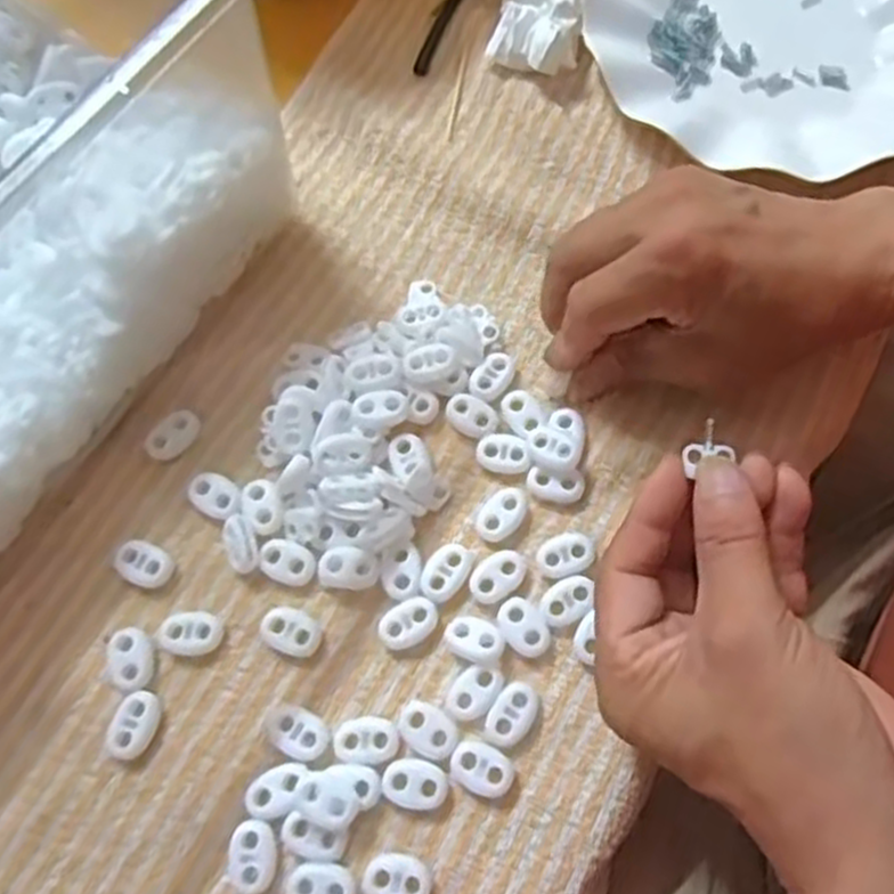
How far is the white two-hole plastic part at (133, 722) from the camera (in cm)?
31.0
